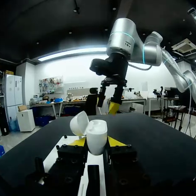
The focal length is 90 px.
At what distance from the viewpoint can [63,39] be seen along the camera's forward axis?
2.545 meters

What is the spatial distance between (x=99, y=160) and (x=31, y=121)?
274.9 cm

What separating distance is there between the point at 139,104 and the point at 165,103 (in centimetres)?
97.0

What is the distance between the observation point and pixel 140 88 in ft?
9.812

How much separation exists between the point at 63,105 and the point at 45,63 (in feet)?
6.786

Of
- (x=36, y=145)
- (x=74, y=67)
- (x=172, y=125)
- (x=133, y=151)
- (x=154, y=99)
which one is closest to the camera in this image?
(x=133, y=151)

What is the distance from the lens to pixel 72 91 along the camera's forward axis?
3080 mm

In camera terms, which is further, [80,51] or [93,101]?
[80,51]

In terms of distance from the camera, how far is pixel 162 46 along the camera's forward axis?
249.4cm

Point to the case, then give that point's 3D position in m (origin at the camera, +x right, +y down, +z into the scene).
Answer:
(96,137), at (-0.002, 0.045, 0.094)

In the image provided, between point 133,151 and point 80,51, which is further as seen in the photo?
point 80,51

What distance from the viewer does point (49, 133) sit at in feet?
1.182

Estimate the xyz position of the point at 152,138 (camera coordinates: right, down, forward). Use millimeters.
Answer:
(210, 149, 265)

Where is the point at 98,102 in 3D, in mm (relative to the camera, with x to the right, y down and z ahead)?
(2, 18, 337)

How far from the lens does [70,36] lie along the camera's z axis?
2531 millimetres

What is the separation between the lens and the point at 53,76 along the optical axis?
121.95 inches

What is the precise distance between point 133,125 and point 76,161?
0.423 metres

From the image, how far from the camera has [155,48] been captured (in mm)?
243
